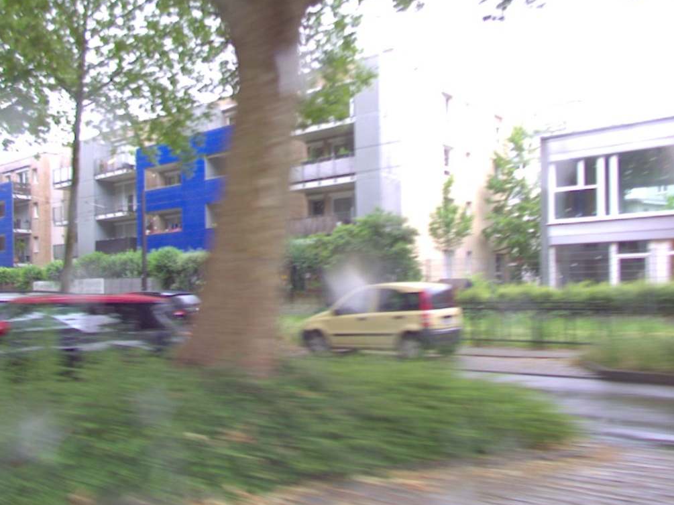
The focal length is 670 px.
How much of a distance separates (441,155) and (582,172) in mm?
9373

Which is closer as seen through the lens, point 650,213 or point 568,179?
point 650,213

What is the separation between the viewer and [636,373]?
10.0 meters

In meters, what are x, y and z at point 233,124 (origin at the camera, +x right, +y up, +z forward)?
(-0.95, 1.12, 6.09)

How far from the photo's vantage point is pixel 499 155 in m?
39.5

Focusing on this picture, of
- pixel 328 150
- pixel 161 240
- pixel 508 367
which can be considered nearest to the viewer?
pixel 508 367

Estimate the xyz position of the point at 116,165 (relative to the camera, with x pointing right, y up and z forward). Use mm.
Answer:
(-14845, 5662, 44705)

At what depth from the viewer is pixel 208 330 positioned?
220 inches

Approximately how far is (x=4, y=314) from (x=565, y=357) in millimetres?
8560

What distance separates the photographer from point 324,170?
109 feet

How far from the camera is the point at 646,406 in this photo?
10279 mm

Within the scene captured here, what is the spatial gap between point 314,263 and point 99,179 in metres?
22.9

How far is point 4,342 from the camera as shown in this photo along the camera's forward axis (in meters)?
6.26

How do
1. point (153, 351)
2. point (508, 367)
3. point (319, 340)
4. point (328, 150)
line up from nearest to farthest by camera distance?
point (153, 351)
point (508, 367)
point (319, 340)
point (328, 150)

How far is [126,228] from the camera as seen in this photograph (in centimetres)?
4661

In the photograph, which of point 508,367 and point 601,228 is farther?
point 601,228

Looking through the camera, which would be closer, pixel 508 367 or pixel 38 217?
pixel 508 367

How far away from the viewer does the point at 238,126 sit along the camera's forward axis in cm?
599

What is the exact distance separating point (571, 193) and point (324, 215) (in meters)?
11.4

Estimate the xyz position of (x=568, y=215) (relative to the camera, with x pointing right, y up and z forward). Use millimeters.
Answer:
(9684, 1482, 28700)

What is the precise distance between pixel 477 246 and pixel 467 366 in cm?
3321

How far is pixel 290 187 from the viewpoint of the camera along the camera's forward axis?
36.7 m

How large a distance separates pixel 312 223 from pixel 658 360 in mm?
24691
